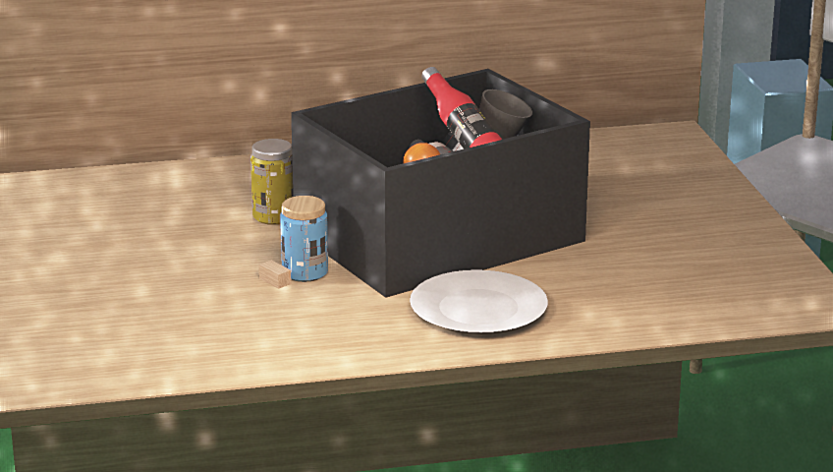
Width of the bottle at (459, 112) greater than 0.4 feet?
No
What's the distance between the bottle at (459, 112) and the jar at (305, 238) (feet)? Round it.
Approximately 1 foot
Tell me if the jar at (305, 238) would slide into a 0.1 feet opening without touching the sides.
No
